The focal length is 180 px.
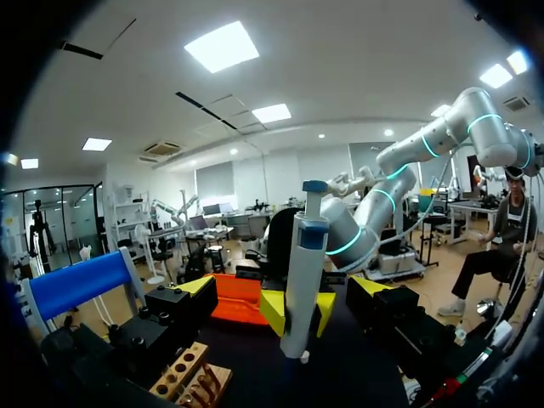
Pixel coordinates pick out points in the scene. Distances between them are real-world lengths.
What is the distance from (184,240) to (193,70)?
6.492ft

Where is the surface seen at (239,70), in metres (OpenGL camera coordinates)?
(-0.478, 1.652, -1.578)

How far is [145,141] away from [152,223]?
2.303m

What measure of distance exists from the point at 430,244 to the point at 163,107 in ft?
13.559

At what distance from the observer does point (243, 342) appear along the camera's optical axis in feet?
1.156

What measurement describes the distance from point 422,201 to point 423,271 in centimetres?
92.7

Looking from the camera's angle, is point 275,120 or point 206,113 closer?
point 206,113

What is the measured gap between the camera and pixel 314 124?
3392 mm

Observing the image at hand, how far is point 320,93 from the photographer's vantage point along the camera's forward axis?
90.20 inches

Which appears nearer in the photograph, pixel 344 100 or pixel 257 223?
pixel 344 100

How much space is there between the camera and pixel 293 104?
2635 millimetres

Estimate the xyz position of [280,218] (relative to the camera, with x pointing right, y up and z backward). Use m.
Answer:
(0.001, -0.006, -0.214)

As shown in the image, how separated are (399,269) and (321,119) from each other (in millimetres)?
3091

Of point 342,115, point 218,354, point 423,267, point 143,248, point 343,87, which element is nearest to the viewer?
point 218,354

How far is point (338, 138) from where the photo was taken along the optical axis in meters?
4.324

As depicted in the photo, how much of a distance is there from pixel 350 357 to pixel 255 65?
2379 millimetres

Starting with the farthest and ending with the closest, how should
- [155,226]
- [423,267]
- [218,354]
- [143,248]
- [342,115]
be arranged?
[155,226] → [143,248] → [342,115] → [423,267] → [218,354]

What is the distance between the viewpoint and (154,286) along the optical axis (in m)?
2.138

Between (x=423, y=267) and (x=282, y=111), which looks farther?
(x=282, y=111)

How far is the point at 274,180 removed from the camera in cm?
533.4

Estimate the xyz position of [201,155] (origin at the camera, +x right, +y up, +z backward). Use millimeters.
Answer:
(-2107, 1530, -4353)

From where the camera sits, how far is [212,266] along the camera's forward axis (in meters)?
2.610

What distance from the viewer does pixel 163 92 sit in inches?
60.01
